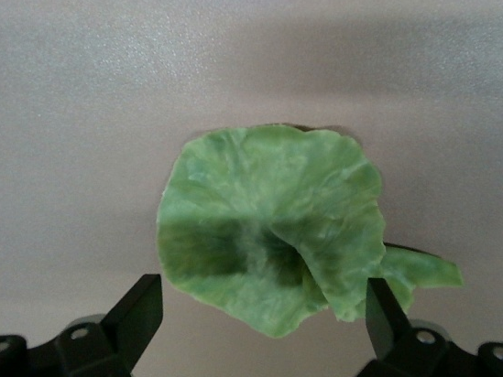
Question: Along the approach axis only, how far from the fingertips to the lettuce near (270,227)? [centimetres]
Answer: 1.1 cm

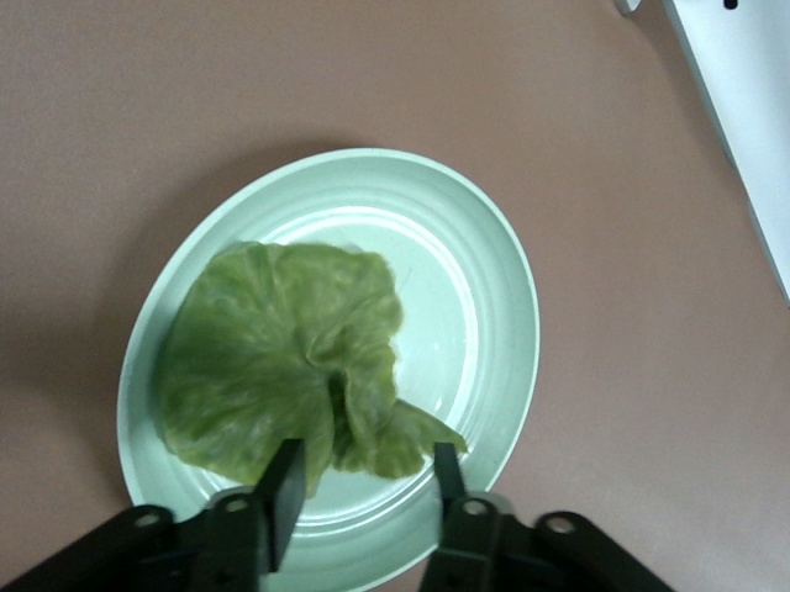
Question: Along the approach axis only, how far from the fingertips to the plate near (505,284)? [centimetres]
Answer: 8.6 cm

